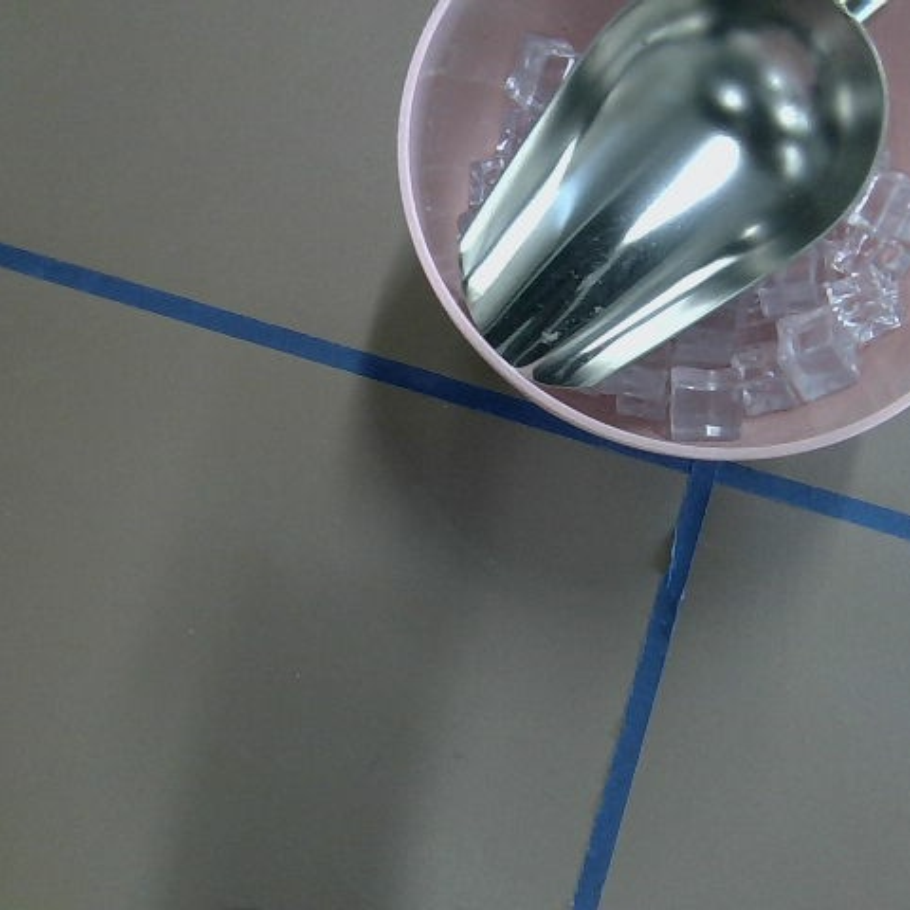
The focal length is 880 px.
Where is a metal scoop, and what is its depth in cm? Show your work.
Position in the image: (708, 141)
Edges: (565, 84), (796, 254)
Apparent span = √((796 − 565)² + (254 − 84)²) = 287 px
Physical span ≈ 9.6 cm
Distance from the camera = focal length × physical span / apparent span = 880 × 9.6 / 287 = 29.4 cm
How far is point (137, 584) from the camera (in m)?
0.35
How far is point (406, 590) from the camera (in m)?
0.35
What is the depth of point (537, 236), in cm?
30.2
